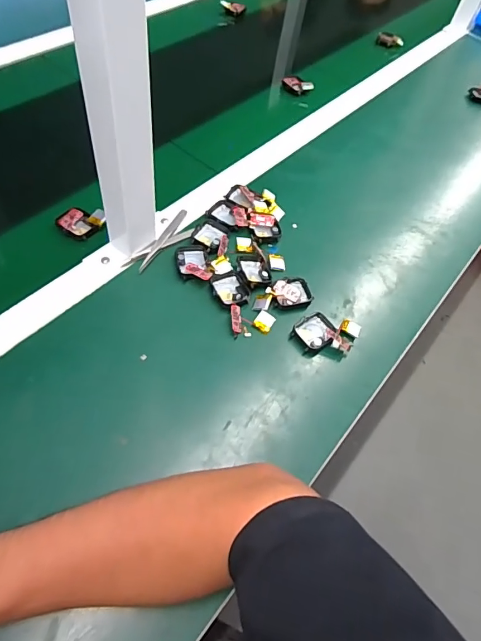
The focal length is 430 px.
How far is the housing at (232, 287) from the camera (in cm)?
49.6
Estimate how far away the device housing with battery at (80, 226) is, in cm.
52.8
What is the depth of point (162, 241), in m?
0.522
